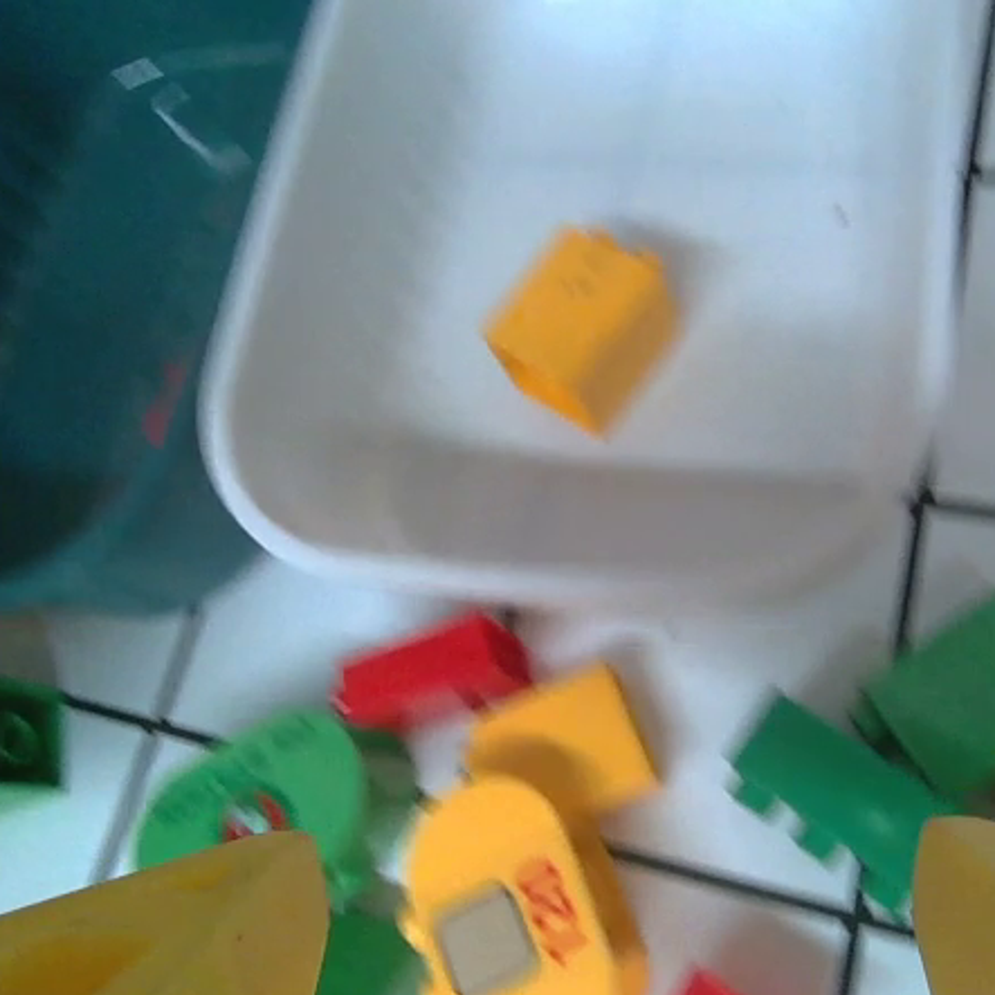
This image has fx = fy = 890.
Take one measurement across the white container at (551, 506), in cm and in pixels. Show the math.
True size ≈ 16.5 cm
Opposite edges: (229, 288), (954, 309)
Apparent size = sqrt((954 - 229)^2 + (309 - 288)^2) = 725 px
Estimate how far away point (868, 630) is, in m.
0.216
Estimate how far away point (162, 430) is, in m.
0.206
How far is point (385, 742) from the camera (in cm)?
22.3
